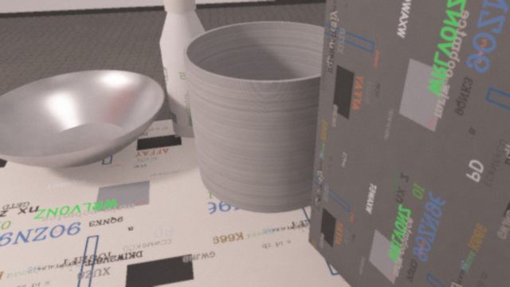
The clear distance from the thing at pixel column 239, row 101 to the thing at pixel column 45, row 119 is 39 millimeters.
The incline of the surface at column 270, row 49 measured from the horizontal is 90 degrees.
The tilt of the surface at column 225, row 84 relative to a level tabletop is 90 degrees.
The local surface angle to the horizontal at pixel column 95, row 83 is 51 degrees.
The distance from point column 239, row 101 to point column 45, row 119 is 274 millimeters.
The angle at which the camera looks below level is 33 degrees.
